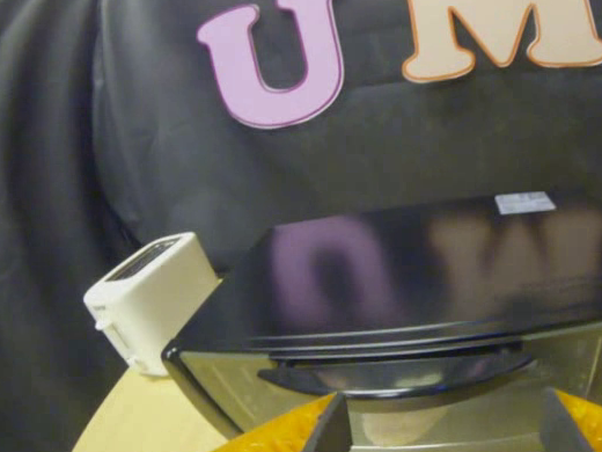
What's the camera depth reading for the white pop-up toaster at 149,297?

roughly 0.501 m

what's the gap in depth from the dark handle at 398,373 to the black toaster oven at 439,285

roughly 0.047 m

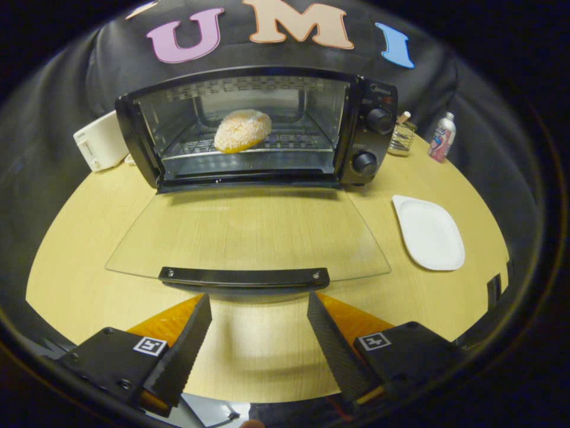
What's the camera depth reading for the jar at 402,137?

roughly 0.389 m

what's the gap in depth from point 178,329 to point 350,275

roughly 0.117 m

